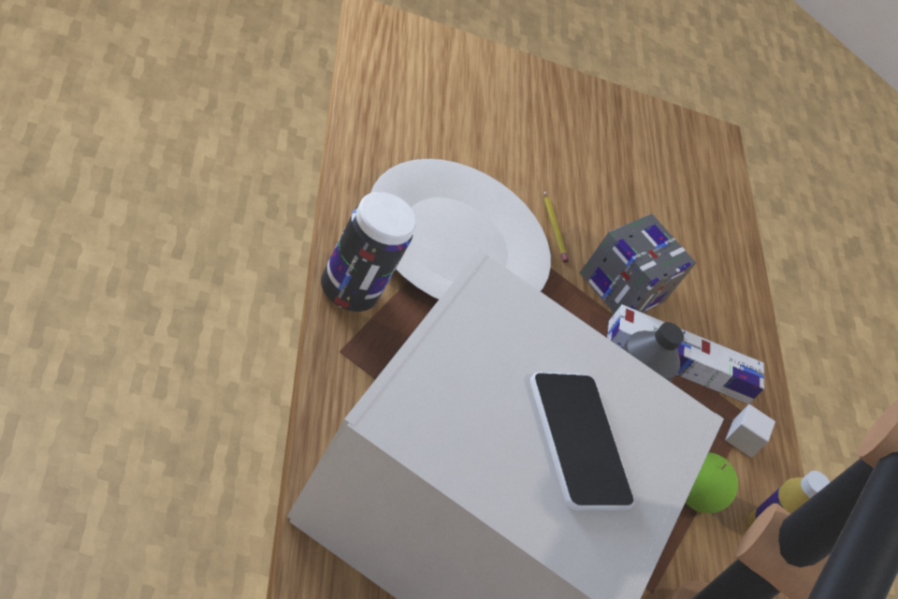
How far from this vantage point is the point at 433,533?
1196mm

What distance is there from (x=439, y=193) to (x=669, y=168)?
0.409 m

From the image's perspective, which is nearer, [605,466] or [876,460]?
[876,460]

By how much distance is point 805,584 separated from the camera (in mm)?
1237

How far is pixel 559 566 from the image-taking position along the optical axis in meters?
1.157

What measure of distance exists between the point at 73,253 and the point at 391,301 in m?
1.257

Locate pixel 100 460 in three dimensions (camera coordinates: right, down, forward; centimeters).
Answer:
(-61.7, 28.4, 232.1)

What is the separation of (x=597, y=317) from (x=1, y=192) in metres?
1.463

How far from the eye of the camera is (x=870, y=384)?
327.5 cm

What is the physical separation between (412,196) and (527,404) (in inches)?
17.95

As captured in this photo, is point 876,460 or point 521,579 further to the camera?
point 521,579

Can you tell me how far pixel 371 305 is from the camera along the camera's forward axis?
58.66 inches

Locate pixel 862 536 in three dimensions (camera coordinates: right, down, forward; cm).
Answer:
(32.0, 18.3, 101.2)

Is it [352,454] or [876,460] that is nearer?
[876,460]

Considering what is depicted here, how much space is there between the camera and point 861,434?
314.4 centimetres

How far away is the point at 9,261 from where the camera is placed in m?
2.508

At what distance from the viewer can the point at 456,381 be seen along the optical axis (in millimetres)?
1244
